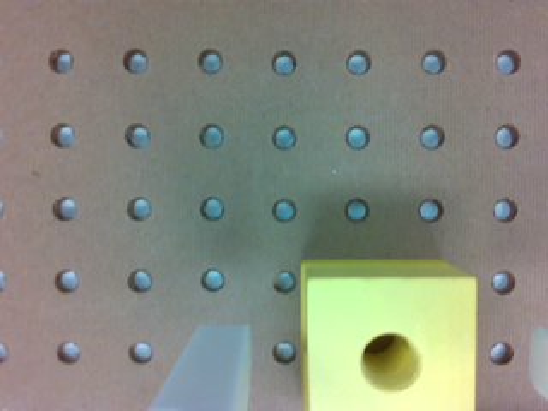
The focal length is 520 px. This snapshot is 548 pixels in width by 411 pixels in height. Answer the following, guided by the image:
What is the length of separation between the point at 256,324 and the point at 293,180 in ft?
0.17

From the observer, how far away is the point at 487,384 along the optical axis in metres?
0.19

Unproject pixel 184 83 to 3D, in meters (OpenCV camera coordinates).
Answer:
(-0.031, -0.041, 0.180)

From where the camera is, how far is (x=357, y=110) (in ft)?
0.59

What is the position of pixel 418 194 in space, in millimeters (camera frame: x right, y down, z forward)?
(50, -3, 182)

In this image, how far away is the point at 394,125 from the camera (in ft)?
0.59

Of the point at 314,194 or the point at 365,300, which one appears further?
the point at 314,194

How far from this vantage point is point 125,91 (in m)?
0.18

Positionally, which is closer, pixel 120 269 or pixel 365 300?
pixel 365 300

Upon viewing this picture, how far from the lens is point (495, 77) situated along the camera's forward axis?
18.0 cm

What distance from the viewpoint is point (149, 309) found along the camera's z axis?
184mm

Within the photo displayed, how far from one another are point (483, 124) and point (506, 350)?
80 mm

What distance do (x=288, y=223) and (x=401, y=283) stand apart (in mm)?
47

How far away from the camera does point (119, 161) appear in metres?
0.18

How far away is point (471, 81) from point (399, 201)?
0.05m

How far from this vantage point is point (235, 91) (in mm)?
180

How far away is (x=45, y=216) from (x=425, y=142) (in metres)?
0.13

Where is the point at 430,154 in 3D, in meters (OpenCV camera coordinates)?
(0.053, -0.017, 0.181)

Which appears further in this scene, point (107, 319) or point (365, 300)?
point (107, 319)

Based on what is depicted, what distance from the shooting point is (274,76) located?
18.0cm

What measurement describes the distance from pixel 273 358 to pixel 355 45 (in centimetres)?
11.2
